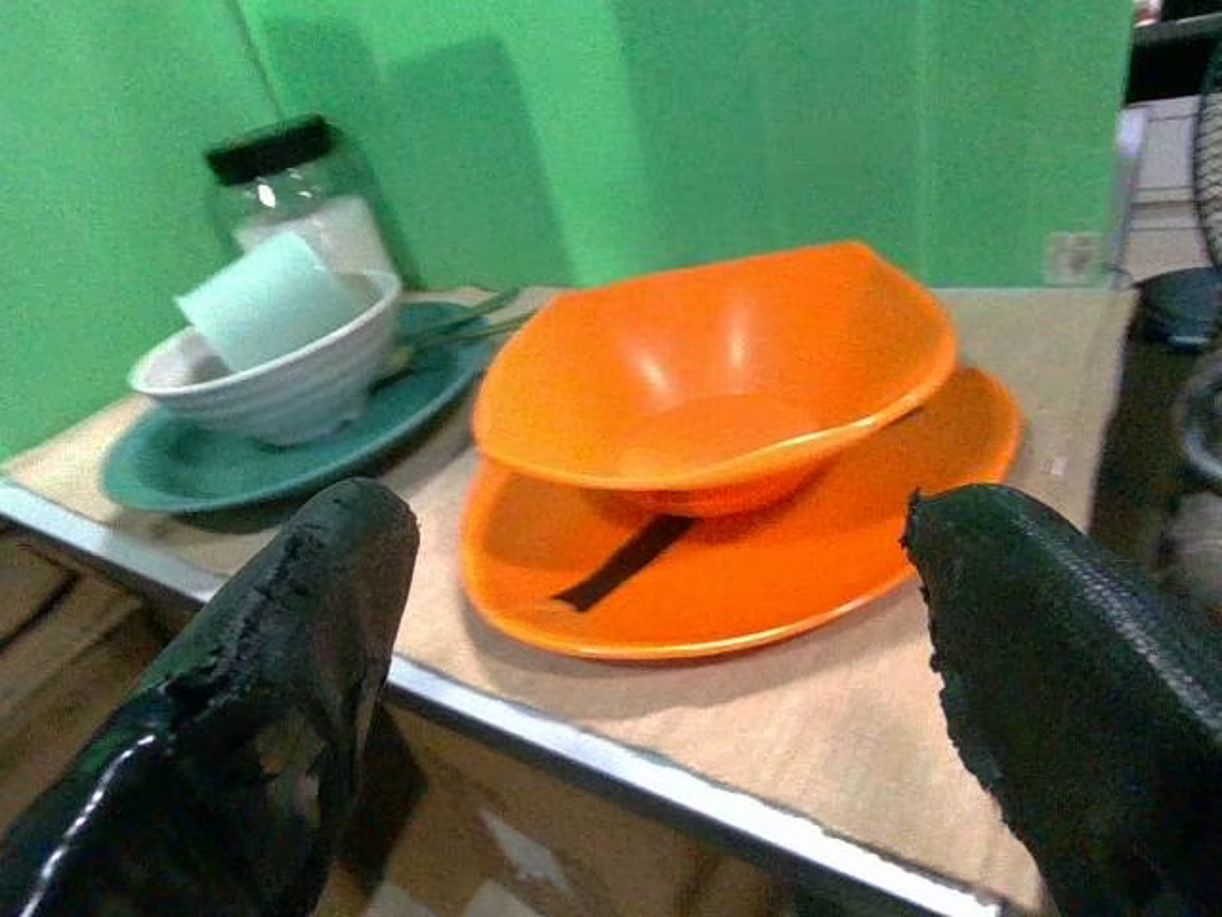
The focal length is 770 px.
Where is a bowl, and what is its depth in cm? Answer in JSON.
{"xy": [694, 390], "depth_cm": 36.6}
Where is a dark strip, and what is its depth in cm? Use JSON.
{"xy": [634, 554], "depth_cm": 29.1}
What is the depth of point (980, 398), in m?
0.305
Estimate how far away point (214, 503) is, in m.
0.370
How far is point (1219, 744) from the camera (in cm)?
5.5
